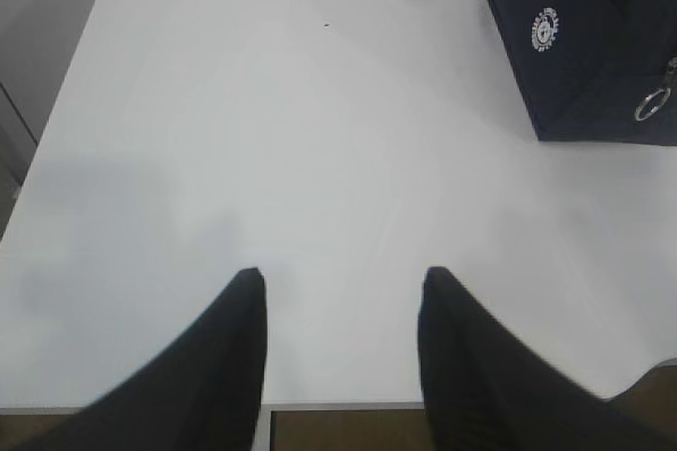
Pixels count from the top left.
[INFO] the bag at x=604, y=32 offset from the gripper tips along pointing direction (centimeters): 24.9
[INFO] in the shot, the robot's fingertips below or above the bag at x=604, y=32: below
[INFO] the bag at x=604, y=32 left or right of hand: right
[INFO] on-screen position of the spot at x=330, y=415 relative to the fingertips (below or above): below
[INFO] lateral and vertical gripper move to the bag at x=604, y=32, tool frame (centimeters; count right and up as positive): (16.1, 2.8)
